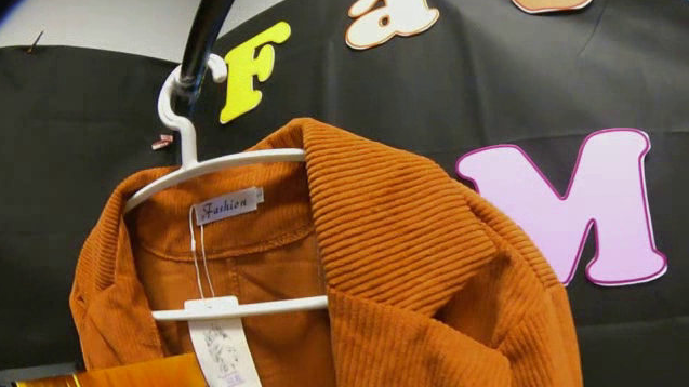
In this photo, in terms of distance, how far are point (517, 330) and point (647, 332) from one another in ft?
1.60

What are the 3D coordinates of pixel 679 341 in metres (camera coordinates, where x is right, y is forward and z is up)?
(0.528, 0.304, -0.252)

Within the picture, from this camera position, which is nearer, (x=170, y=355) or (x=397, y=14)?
(x=170, y=355)

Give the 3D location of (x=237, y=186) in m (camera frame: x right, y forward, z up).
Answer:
(-0.065, 0.203, 0.007)

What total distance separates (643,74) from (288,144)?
610 mm

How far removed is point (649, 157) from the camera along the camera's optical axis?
38.4 centimetres

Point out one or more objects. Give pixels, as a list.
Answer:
- hanger (191, 159)

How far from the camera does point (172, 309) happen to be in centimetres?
20.7

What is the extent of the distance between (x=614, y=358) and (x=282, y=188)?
57.8 centimetres

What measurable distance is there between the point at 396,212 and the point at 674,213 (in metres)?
0.52

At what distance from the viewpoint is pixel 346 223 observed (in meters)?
0.14

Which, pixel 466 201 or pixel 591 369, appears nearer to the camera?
pixel 466 201

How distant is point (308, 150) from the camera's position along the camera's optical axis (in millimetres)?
161

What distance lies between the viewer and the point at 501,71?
1.796ft

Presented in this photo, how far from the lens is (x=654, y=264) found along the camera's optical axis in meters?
0.36

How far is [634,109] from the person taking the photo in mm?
408

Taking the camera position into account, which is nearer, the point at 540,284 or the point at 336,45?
the point at 540,284

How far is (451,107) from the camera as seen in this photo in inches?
23.20
